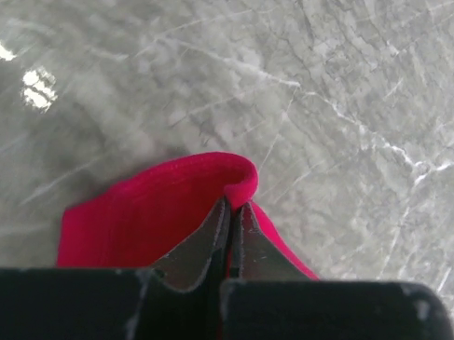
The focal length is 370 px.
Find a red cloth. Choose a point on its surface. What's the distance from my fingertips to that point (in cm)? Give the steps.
Where the fingertips would meet: pixel (235, 207), depth: about 14.9 cm
Red cloth: pixel (144, 215), depth: about 17.2 cm
Forward = object depth - fingertip depth = 17.2 - 14.9 = 2.3 cm
Right of the fingertips: about -4.4 cm
Down from the fingertips: about 0.7 cm
Straight-line distance = sqrt(forward^2 + right^2 + down^2) = sqrt(2.3^2 + (-4.4)^2 + 0.7^2) = 5.0 cm
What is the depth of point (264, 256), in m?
0.088
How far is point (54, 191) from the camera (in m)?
0.156
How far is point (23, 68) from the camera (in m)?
0.142
